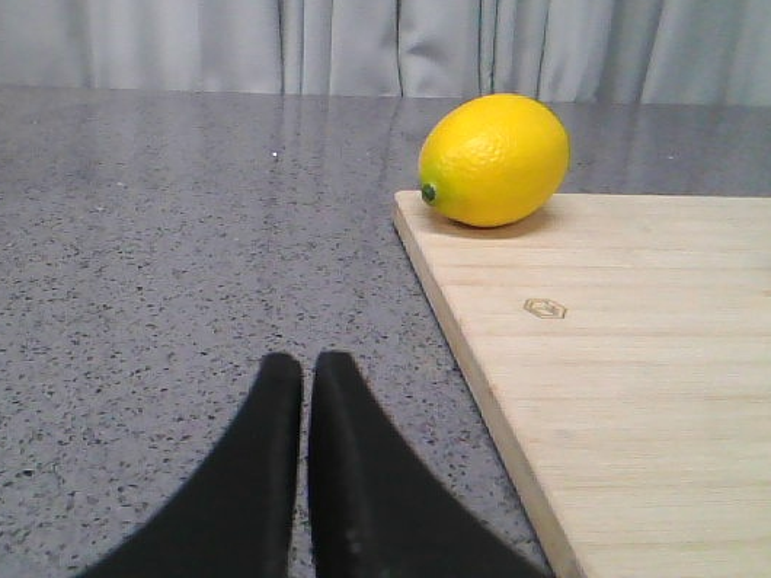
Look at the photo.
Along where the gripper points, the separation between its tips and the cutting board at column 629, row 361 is 5.2 inches.
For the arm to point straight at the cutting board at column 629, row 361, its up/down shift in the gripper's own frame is 3.1 inches down.
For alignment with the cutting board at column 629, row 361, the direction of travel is right.
